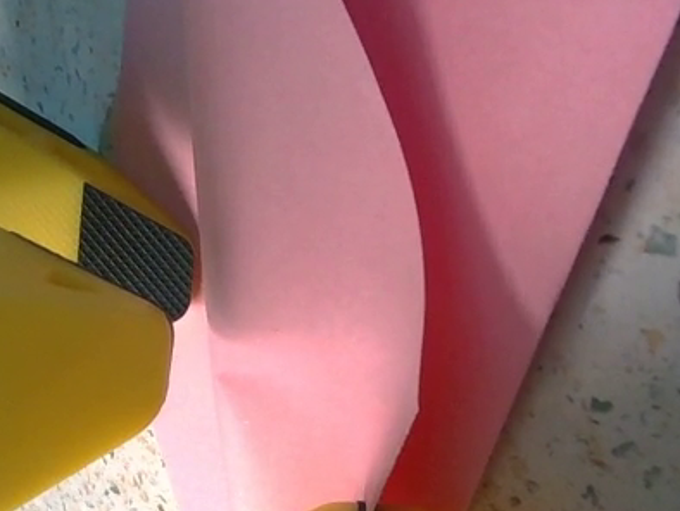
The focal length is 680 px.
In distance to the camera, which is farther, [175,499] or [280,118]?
[175,499]

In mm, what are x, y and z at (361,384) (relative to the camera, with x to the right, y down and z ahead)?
(3, 17, 90)

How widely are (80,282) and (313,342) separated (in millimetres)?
32

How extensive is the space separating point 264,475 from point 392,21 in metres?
0.07

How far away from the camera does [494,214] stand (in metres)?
0.07

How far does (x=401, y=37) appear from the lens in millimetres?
79

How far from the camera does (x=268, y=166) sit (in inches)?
3.65

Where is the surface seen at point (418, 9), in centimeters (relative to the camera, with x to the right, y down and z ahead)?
(0.9, -2.7, 7.6)

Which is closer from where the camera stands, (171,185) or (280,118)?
(280,118)

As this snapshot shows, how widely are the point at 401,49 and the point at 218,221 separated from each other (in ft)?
0.14

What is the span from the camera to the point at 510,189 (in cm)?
7.3

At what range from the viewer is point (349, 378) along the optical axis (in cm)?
9.1

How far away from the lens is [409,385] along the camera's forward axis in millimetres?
84

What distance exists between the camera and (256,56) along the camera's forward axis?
91 mm

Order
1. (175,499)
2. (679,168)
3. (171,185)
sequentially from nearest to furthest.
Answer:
(679,168) → (171,185) → (175,499)

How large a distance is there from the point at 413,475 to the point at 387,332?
0.073 feet

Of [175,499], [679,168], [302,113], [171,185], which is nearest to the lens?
[679,168]

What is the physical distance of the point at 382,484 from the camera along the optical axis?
92 mm

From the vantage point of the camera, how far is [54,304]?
0.227 feet

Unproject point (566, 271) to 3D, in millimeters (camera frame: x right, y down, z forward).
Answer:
(25, 2, 73)

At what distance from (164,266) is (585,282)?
0.239 ft

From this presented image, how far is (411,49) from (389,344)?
3.6cm
